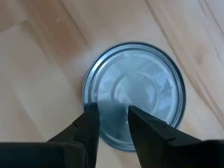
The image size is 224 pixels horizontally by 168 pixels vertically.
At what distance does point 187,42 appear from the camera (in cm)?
17.4

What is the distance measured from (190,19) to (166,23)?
3.2cm

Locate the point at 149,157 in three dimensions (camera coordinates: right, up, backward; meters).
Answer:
(0.018, -0.035, -0.072)

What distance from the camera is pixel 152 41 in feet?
0.532

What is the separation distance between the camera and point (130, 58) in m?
0.122

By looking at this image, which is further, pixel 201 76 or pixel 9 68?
pixel 201 76

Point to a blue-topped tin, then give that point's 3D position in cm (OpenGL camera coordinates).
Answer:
(133, 95), at (1.7, -0.9, -12.1)

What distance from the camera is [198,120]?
17.2cm

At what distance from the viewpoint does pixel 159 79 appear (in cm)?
12.7

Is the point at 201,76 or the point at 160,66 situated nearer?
the point at 160,66

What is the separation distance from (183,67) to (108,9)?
0.101 metres

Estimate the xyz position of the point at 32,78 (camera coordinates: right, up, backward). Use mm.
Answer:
(-69, 5, -127)

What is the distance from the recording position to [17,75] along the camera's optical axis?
12.4cm

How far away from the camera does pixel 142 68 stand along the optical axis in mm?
124

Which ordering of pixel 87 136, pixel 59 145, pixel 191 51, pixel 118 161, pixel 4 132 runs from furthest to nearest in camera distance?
1. pixel 191 51
2. pixel 118 161
3. pixel 4 132
4. pixel 87 136
5. pixel 59 145

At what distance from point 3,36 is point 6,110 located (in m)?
0.063

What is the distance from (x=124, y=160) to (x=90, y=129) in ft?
0.307

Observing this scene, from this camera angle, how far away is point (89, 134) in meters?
0.067
